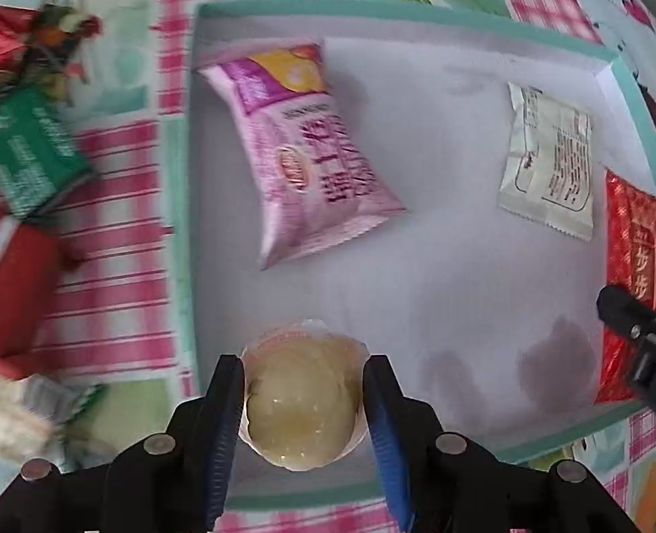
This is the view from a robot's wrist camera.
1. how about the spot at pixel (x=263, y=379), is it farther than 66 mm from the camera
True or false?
True.
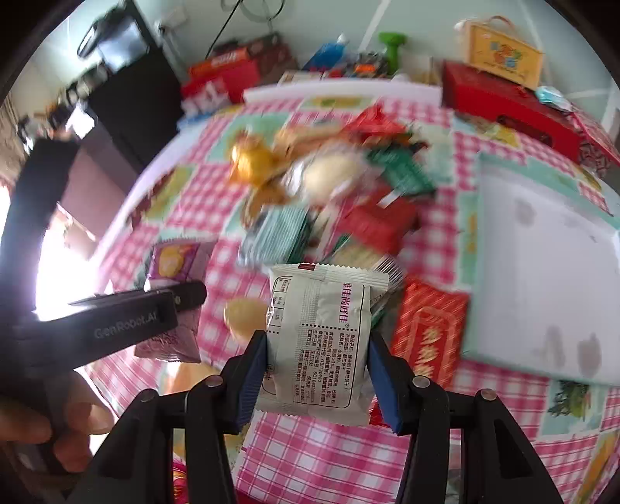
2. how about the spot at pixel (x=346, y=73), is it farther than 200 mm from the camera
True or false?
True.
